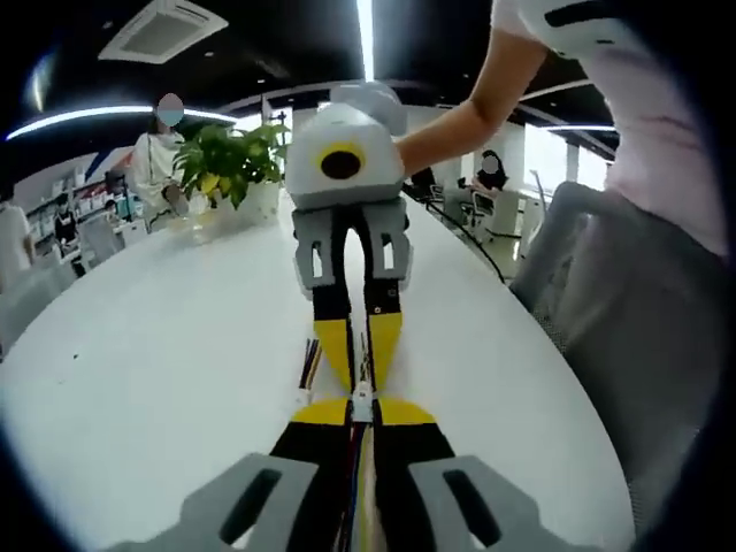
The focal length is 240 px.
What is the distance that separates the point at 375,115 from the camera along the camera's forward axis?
0.417 ft

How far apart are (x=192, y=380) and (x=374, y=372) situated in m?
0.159

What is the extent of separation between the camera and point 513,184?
166.09 inches

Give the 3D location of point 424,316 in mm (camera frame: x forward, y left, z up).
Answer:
(245, -61, -32)

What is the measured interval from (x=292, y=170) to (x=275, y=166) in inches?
23.38

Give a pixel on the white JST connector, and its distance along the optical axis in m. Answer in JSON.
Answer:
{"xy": [361, 403], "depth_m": 0.119}

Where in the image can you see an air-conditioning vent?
[161,29]

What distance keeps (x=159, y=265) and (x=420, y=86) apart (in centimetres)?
509.2

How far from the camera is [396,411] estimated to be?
94 millimetres

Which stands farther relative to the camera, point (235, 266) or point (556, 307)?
point (235, 266)

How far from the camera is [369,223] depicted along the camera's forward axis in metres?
0.168

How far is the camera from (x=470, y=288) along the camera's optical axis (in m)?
0.299

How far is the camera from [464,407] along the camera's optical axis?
146mm

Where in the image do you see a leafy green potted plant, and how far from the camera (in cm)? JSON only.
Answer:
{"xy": [234, 159], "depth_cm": 49.3}

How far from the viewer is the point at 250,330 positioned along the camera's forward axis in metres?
0.225

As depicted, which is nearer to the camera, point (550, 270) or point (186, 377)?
point (186, 377)

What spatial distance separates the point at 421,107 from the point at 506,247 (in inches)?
139.06

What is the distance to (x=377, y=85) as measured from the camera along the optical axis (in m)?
0.124

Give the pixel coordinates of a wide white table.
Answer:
(150,368)

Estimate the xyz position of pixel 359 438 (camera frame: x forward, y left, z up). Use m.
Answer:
(0.099, 0.003, -0.072)
